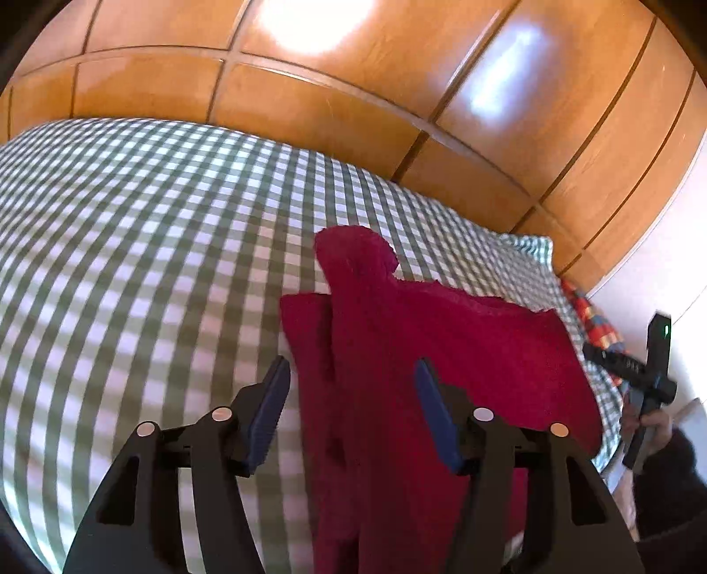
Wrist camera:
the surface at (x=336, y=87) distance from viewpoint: 37.2 cm
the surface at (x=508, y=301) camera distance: 38.5 cm
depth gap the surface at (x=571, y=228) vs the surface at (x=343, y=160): 16.2 cm
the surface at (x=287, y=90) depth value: 36.5 cm
